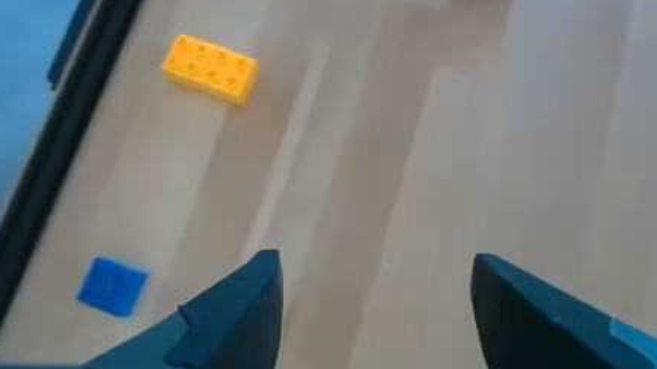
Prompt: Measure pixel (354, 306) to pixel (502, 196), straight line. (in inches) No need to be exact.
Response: 5 in or so.

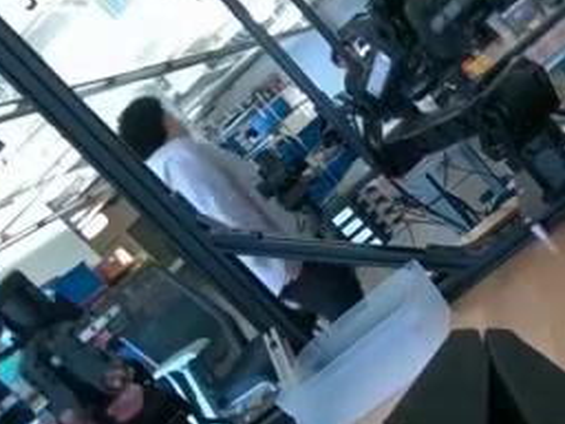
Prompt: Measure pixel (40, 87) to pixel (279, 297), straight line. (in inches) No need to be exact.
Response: 14 in or so.

